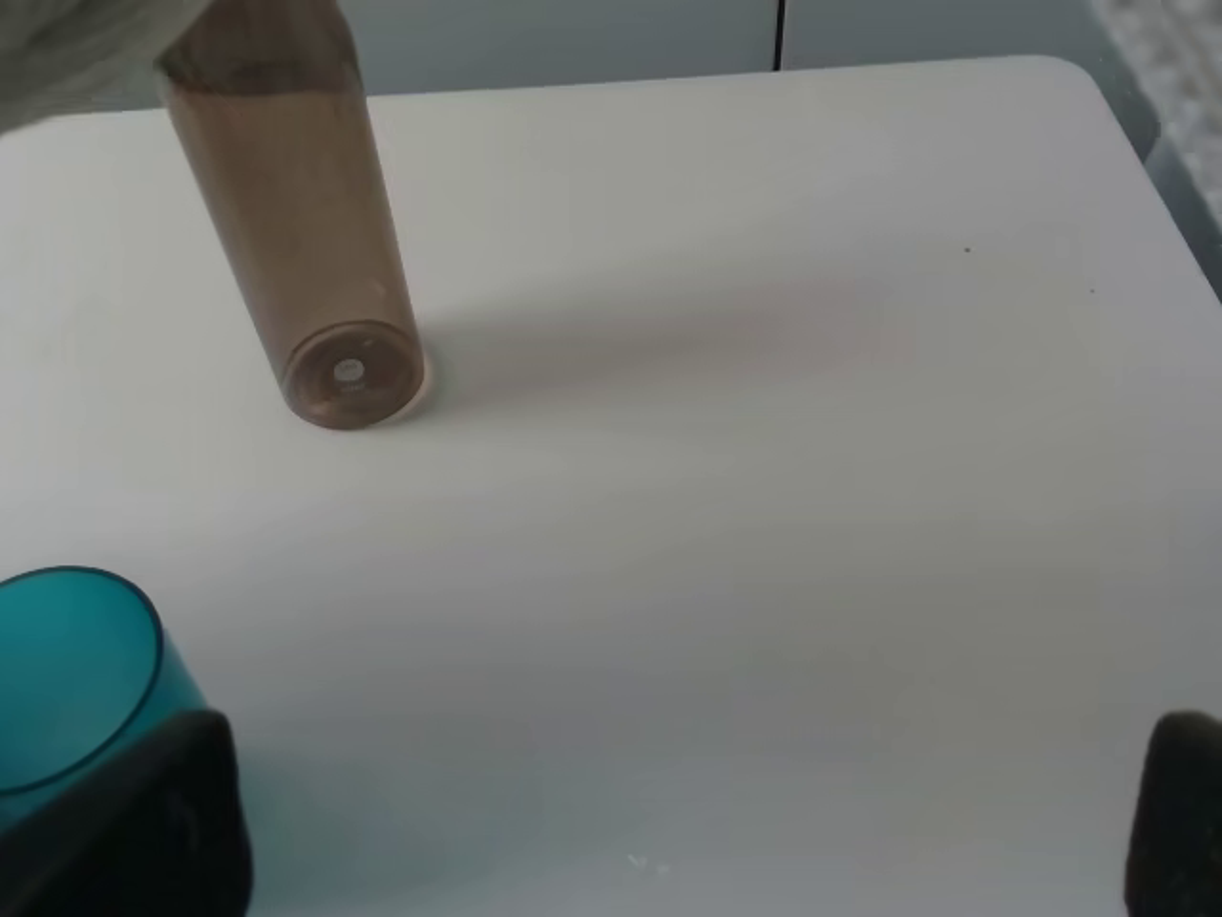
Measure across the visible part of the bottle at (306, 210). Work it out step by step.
Physical size ≈ 6.0 cm
Edges: (218, 230), (386, 193)
Apparent size = √((386 - 218)² + (230 - 193)²) = 172 px
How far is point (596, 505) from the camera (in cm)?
46.5
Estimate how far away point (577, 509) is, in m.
0.464
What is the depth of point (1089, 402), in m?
0.504
